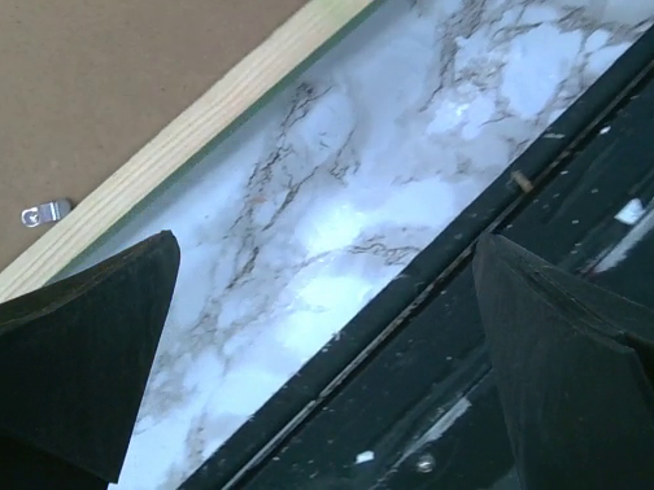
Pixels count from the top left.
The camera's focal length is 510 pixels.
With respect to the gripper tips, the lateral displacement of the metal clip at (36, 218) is 165 millimeters to the left.
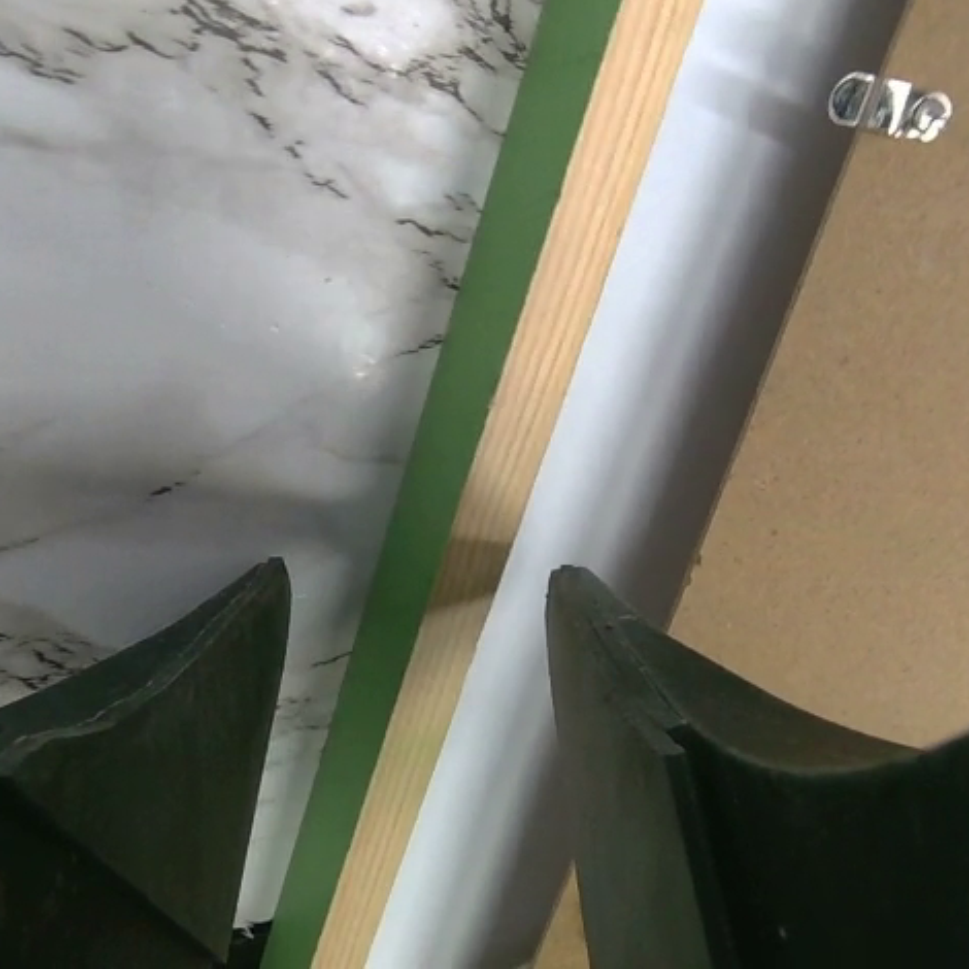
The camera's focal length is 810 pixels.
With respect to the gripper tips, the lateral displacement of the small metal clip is 90 millimeters to the right.
